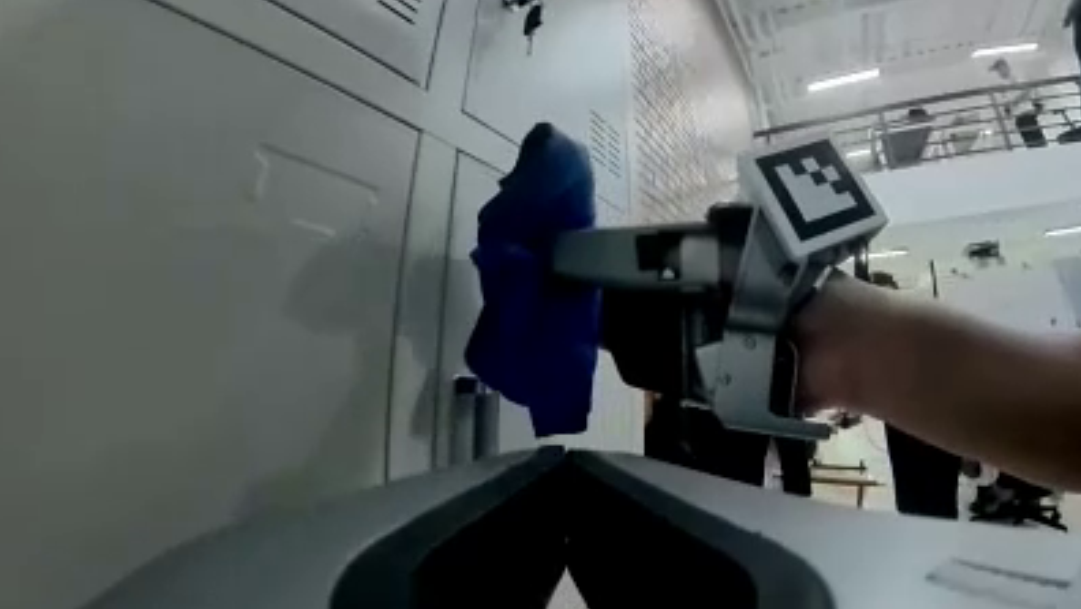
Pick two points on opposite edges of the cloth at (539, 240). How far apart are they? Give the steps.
Real size: about 15.7 cm
Edge pixels: (529, 410), (546, 124)
Size in pixels = sqrt((546 - 529)^2 + (410 - 124)^2) = 287 px
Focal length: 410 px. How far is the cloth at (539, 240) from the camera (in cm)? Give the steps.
Depth = focal length * real size / size in pixels = 410 * 15.7 / 287 = 22.4 cm
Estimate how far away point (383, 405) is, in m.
0.199
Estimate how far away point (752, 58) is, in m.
4.679
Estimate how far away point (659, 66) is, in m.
2.078
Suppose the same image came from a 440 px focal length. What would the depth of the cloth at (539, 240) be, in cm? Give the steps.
Depth = focal length * real size / size in pixels = 440 * 15.7 / 287 = 24.1 cm
